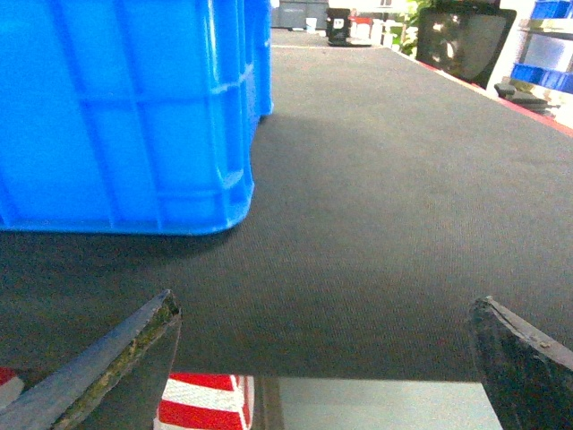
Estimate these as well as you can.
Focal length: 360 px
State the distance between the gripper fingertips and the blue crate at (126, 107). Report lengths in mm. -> 149 millimetres
